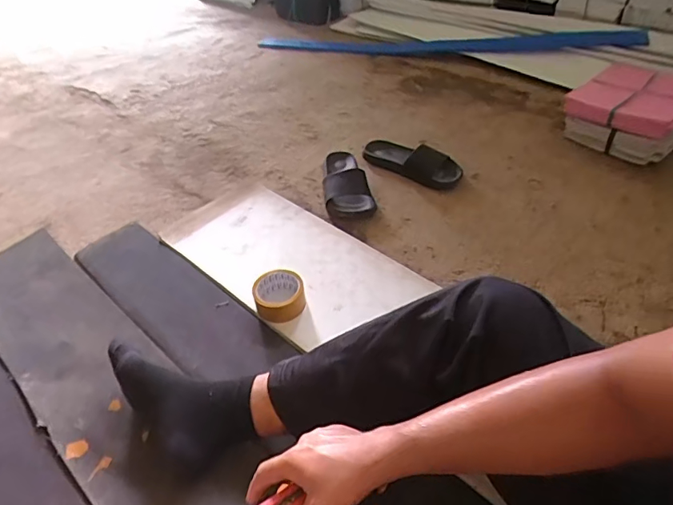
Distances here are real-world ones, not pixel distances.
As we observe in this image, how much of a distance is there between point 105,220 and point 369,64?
1021mm

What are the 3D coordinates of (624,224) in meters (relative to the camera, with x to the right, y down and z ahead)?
(0.591, -0.058, 0.970)

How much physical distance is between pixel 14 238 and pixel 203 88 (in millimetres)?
793

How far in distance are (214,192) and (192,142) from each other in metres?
0.259

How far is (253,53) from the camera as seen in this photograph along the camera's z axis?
172.2cm

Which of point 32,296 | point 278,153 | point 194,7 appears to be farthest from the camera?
point 194,7

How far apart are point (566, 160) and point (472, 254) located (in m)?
0.420

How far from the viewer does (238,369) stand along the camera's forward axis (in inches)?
30.85

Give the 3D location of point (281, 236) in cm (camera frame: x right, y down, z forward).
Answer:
(-11.8, -3.4, 100.8)

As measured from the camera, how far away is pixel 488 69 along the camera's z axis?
4.846ft

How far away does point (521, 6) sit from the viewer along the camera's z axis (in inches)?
66.39

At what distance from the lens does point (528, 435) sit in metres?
0.420

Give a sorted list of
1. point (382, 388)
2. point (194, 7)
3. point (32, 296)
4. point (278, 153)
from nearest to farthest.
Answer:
point (382, 388), point (32, 296), point (278, 153), point (194, 7)

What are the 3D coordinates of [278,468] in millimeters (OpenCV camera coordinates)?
(-61, 228, 501)

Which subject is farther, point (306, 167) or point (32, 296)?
point (306, 167)

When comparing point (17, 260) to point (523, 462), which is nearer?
point (523, 462)

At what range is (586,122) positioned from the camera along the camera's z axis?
1147 millimetres

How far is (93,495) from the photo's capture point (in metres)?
0.649

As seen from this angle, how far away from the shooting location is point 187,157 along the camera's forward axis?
1.298 metres

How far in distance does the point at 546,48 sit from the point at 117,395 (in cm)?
150.4

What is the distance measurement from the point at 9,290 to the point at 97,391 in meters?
0.369

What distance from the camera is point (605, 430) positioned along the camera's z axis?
39.5 cm

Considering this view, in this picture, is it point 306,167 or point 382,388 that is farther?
point 306,167
